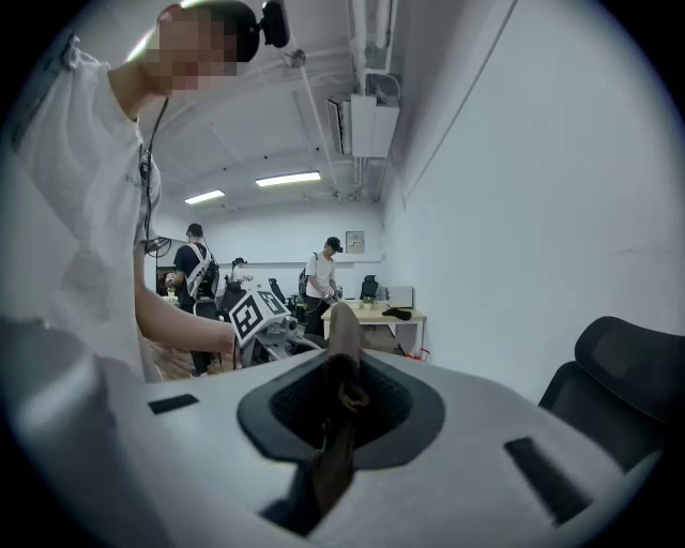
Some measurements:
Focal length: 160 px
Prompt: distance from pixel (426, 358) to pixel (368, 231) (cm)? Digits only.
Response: 319

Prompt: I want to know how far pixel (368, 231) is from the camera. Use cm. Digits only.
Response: 385

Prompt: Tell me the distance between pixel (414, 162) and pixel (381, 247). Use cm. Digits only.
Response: 239

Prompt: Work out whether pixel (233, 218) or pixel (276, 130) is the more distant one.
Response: pixel (233, 218)

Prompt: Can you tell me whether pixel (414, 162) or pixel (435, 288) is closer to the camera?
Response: pixel (435, 288)

